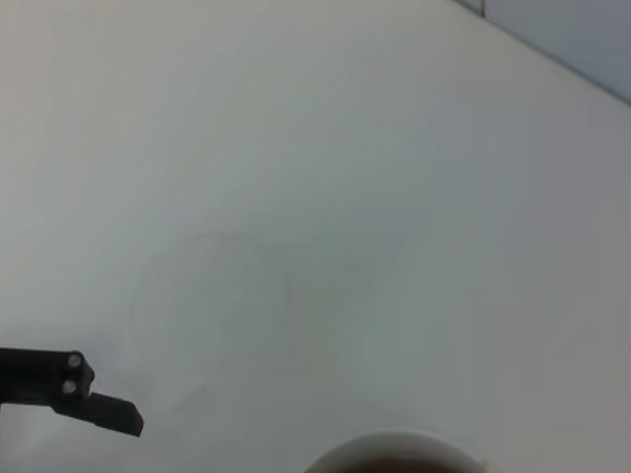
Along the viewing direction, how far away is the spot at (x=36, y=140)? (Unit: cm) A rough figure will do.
53 centimetres from the camera.
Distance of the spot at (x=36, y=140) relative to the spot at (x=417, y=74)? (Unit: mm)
224 millimetres or so.
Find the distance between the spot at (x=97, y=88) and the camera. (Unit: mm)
It's 555 millimetres away.
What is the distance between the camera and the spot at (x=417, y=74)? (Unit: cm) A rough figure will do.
About 52 centimetres from the camera.
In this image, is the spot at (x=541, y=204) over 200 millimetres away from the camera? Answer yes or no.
yes
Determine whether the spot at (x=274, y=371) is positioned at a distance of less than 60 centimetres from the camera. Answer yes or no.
yes
